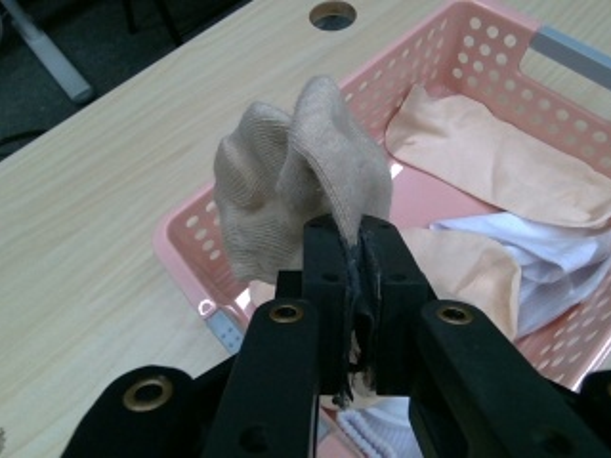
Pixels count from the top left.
I'd like the distance from the camera to the white sock seen at (566, 258). Report lengths in millimeters.
248mm

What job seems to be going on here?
A gripper seems to be picking up a piece of fabric from, or placing it into, a container of laundry.

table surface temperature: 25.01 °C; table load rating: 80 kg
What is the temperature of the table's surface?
The table's surface temperature is 25.01 °C.

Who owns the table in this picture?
I can't tell who owns the table from the photo.

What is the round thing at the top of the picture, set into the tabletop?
It looks like a round hole in the table with a ring around it, like a cable grommet.

